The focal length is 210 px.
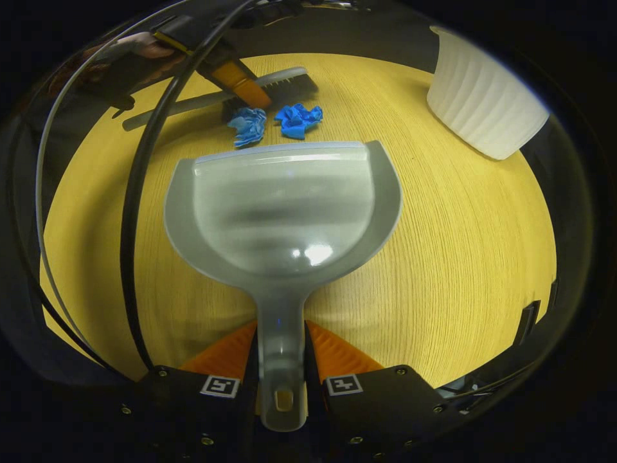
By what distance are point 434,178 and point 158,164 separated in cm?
34.5

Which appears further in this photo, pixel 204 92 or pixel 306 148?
pixel 204 92

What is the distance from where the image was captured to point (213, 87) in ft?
0.87

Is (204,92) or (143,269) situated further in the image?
(204,92)

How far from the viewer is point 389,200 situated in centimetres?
15.8

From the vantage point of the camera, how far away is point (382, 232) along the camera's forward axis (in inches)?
5.83

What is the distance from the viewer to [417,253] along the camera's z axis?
17.5 centimetres

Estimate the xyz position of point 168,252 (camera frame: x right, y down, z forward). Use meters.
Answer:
(-0.140, 0.024, 0.170)

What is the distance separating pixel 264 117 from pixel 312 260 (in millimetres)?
198

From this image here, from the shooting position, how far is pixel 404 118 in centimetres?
23.3

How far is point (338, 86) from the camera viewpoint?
25.5 cm

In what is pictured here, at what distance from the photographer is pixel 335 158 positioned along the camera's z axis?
0.593 ft

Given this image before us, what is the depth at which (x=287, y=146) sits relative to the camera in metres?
0.18

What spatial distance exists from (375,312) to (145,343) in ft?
0.79

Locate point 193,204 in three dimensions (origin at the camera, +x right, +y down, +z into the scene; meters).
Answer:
(-0.108, -0.030, 0.171)

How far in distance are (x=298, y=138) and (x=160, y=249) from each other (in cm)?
20.5

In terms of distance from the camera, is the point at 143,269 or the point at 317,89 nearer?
the point at 143,269

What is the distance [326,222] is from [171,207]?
0.13 m

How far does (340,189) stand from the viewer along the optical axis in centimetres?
17.7

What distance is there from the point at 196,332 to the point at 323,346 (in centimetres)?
12.1

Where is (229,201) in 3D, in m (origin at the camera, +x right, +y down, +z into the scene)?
(-0.070, -0.031, 0.174)
